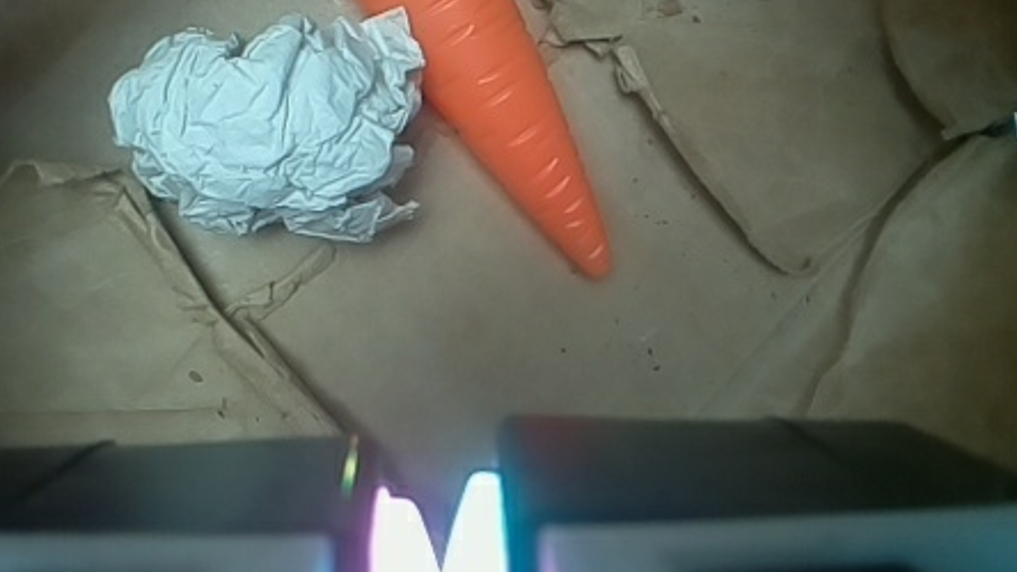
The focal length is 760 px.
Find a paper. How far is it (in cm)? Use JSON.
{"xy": [278, 129], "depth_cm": 12.5}
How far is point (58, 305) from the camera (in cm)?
16.1
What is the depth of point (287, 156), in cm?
12.7
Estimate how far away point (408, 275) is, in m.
0.17
